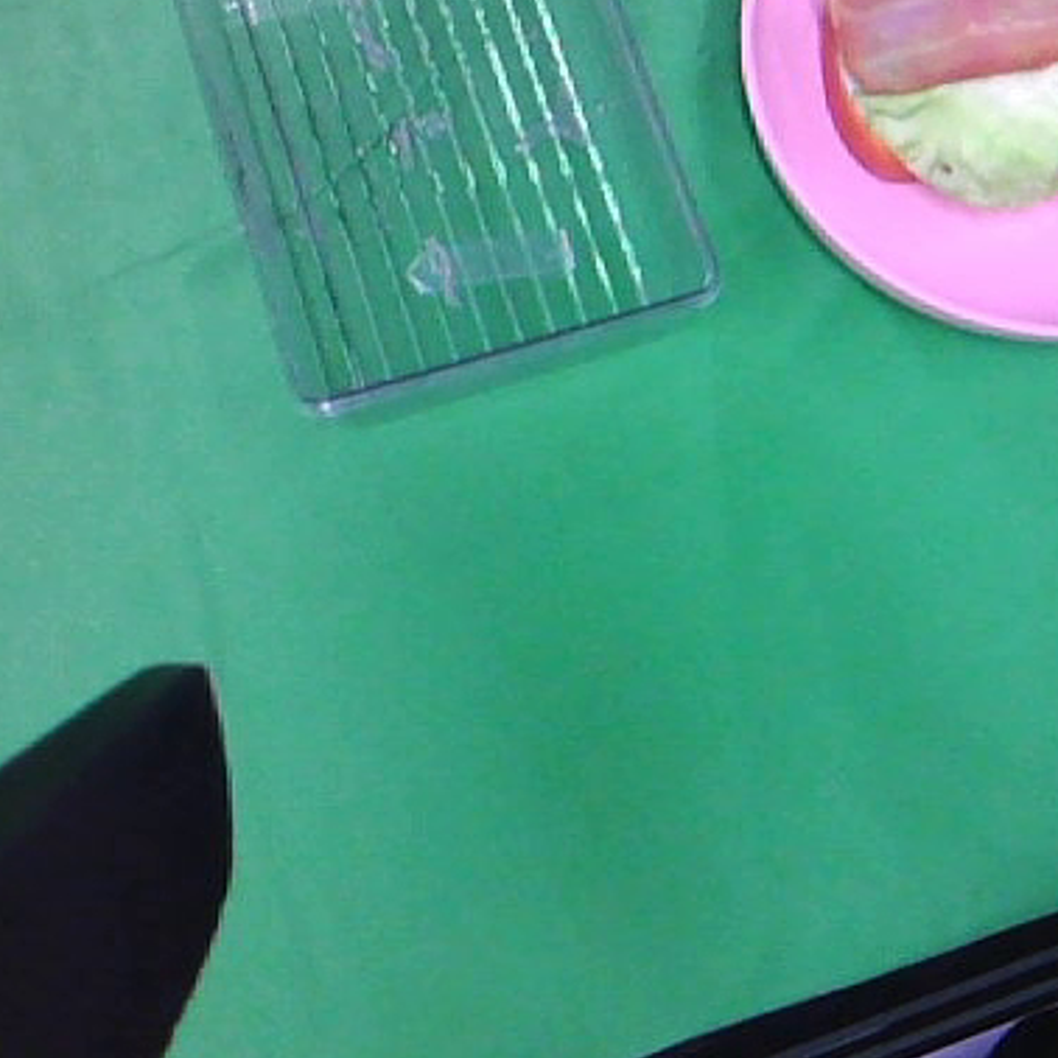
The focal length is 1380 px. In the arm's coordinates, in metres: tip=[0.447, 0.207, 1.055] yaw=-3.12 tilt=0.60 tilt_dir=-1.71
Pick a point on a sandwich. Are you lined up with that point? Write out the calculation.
Sandwich: at (1011, 60)
Where the gripper would land if lowered straight down: (556, 724)
Gap right in the image: about 0.147 m
Gap up in the image: about 0.223 m
Image right, in the arm's axes = (cos(yaw), sin(yaw)) = (cos(-3.12), sin(-3.12)) = (-1.000, -0.022)
Image up, in the arm's axes = (-sin(yaw), cos(yaw)) = (0.022, -1.000)
Move = gap right * image right + gap up * image up = 0.147 * (-1.000, -0.022) + 0.223 * (0.022, -1.000) = (-0.142, -0.226) m
Goal = tip + move = (0.447, 0.207) + (-0.142, -0.226) = (0.305, -0.019) m
Distance to move = sqrt((-0.142)^2 + (-0.226)^2) = 0.267 m
Lined up (within 0.02 m)? 0.267 >= 0.02, so no
